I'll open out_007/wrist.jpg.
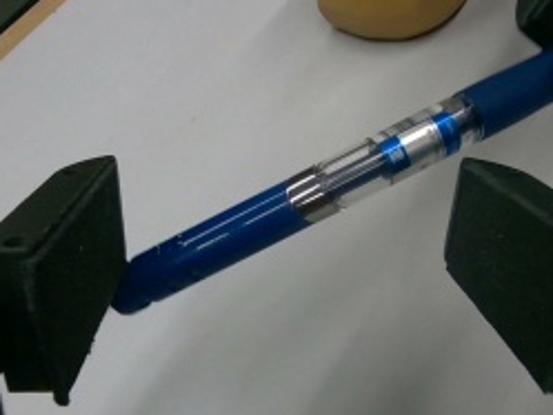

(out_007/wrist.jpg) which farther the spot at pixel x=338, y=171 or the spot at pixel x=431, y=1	The spot at pixel x=431, y=1.
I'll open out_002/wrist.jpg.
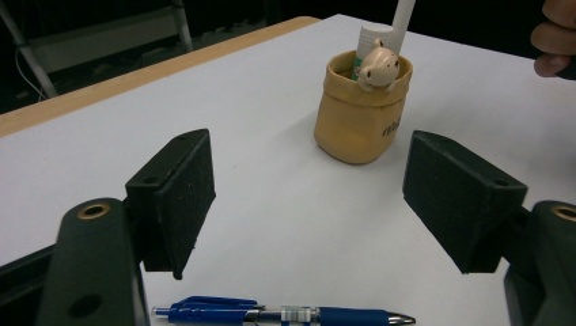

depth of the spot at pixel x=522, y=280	70 millimeters.
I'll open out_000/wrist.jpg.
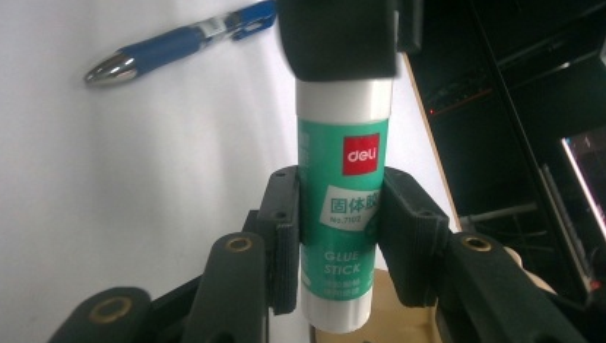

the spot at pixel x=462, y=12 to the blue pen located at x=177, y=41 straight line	1263 millimeters.
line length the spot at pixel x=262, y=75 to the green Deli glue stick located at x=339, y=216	131 millimeters.
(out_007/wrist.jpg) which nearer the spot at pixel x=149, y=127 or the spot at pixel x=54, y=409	The spot at pixel x=54, y=409.
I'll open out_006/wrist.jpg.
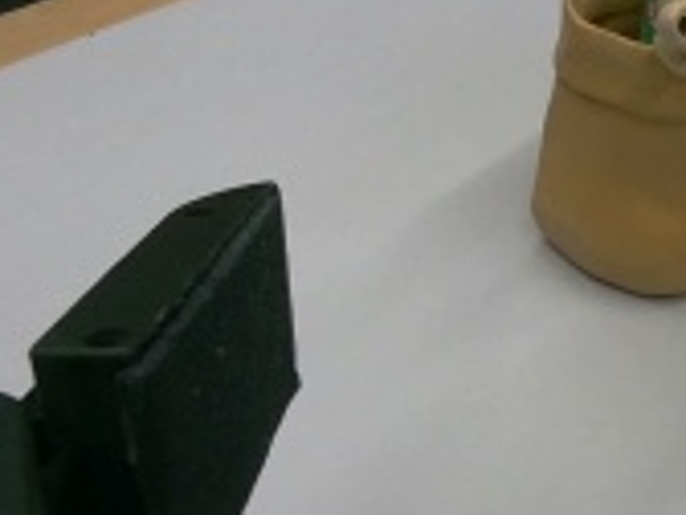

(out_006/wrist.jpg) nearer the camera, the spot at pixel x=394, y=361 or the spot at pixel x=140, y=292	The spot at pixel x=140, y=292.
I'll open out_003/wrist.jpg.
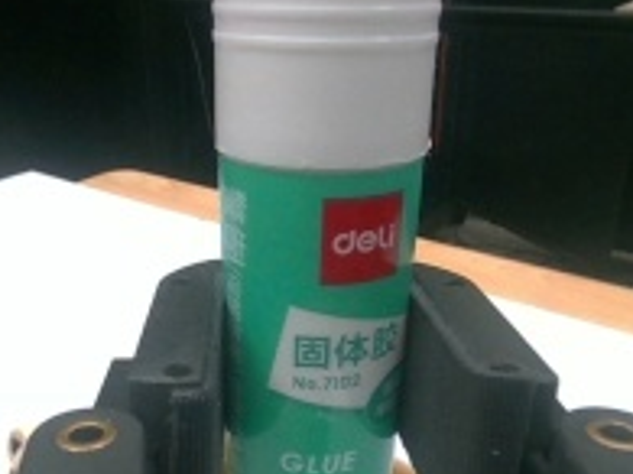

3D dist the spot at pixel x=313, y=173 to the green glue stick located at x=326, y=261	10 millimeters.
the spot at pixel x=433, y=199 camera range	2175 millimeters.
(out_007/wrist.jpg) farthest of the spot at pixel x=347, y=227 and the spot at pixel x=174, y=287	The spot at pixel x=347, y=227.
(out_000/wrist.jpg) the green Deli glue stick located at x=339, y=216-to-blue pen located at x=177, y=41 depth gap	51 millimeters.
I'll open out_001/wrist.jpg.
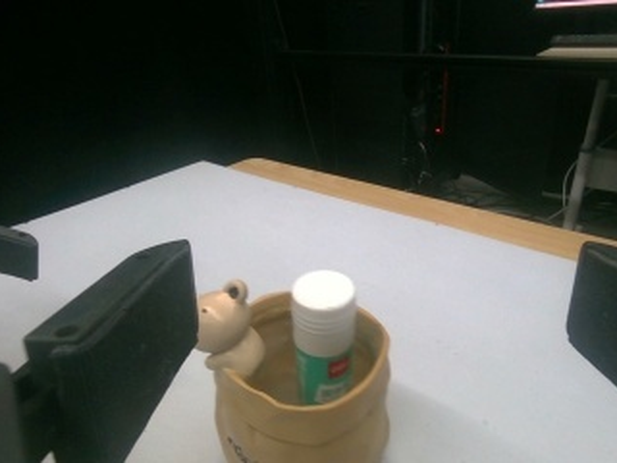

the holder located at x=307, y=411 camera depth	150 millimeters.
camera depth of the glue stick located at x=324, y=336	162 millimeters.
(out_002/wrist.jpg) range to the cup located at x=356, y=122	244 millimeters.
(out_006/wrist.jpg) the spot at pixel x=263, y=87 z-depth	377 millimeters.
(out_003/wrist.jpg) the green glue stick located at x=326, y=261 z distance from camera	83 millimeters.
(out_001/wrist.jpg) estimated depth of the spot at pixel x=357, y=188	573 millimeters.
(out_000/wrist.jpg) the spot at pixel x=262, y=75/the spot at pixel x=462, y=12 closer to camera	The spot at pixel x=262, y=75.
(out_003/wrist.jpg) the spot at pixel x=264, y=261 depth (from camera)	84 millimeters.
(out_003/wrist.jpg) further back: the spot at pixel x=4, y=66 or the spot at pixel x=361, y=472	The spot at pixel x=4, y=66.
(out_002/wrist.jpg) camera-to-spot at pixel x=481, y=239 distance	79 millimeters.
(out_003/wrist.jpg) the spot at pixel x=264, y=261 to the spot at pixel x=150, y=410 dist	23 millimeters.
